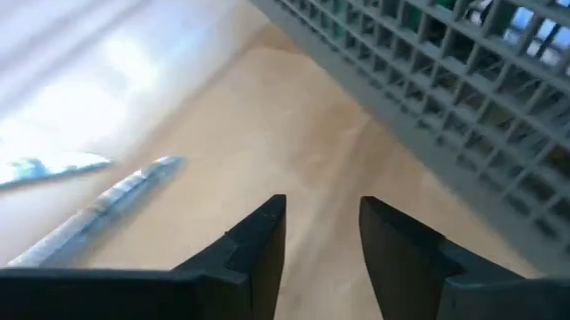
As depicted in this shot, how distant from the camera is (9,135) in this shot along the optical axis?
0.21 m

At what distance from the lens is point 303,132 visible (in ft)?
0.61

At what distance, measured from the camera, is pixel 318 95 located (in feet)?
0.67

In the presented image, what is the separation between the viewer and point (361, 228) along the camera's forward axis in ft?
0.33

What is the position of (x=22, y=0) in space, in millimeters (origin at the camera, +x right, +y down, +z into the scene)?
(-257, -157, 316)

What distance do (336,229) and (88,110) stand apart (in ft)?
0.59

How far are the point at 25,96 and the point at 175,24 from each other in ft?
0.40

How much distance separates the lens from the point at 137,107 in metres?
0.21

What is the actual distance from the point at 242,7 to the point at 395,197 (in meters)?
0.21

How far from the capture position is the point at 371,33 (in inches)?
6.56

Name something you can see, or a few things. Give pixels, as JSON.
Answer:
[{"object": "mesh wall", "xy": [436, 106]}]

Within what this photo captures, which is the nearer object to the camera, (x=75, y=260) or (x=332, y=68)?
(x=75, y=260)

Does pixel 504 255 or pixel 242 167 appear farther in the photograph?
pixel 242 167

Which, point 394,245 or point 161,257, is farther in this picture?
point 161,257

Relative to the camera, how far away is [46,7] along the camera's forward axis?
0.30 m

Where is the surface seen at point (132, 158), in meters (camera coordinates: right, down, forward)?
(-0.088, -0.001, 0.187)

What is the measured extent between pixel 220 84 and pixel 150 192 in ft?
0.28

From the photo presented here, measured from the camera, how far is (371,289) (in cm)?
13.4
